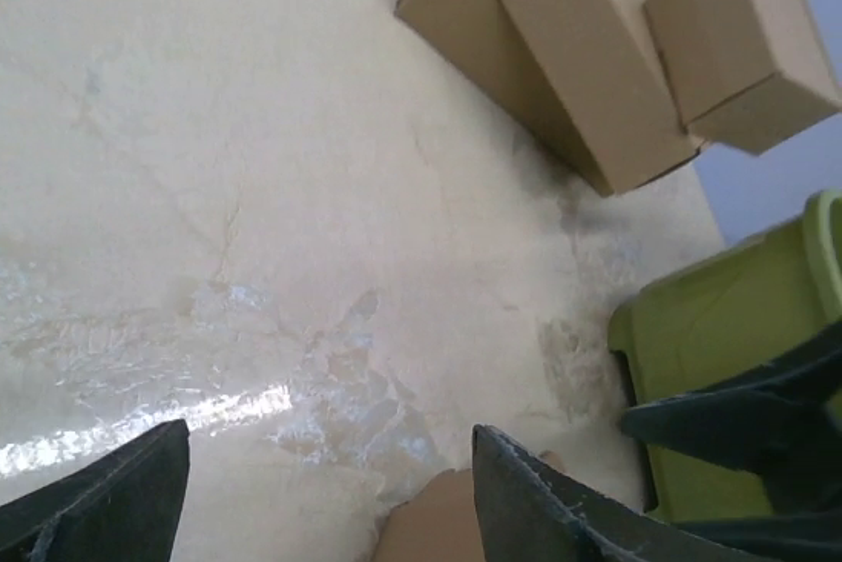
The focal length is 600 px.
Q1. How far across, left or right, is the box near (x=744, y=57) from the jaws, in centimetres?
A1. Estimate: 24.6 centimetres to the right.

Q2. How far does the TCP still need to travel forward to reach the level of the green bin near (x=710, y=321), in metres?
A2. Something like 0.205 metres.

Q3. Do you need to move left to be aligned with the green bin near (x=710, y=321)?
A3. nope

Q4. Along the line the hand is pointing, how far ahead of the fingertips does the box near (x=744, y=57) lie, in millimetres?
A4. Still 288 millimetres.

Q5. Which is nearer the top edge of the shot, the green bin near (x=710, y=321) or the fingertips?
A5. The green bin near (x=710, y=321) is closer to the top edge than the fingertips.

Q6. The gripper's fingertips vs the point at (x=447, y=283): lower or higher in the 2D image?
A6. In the 2D image, the gripper's fingertips appear lower than the point at (x=447, y=283).

